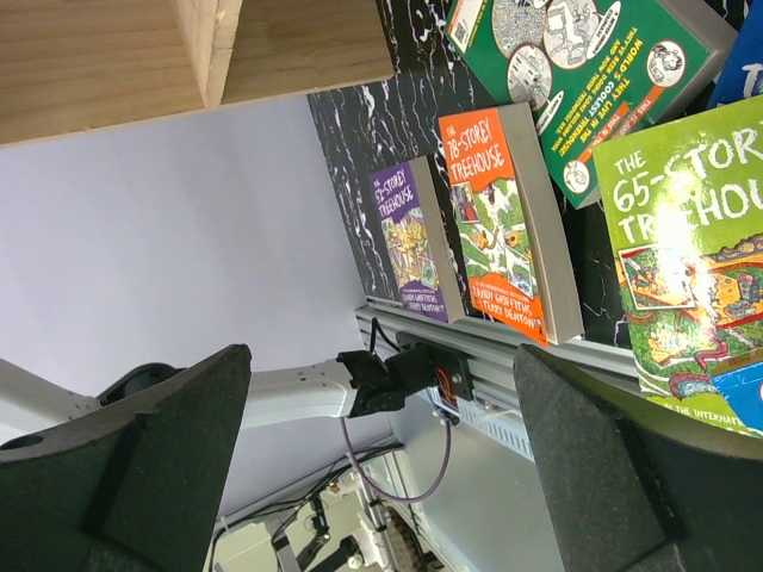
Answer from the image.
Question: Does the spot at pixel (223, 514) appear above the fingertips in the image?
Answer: No.

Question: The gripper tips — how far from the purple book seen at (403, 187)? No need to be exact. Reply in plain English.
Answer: From the fingertips, the distance to the purple book seen at (403, 187) comes to 17 in.

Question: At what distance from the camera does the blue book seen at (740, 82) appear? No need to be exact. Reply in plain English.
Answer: In camera coordinates, the blue book seen at (740, 82) has a depth of 8 in.

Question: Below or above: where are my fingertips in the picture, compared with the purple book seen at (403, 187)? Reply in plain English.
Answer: In the picture, the fingertips are below the purple book seen at (403, 187).

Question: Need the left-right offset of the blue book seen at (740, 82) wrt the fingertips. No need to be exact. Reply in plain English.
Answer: Seen from the wrist camera, the blue book seen at (740, 82) is offset from the fingertips by 7 in right.

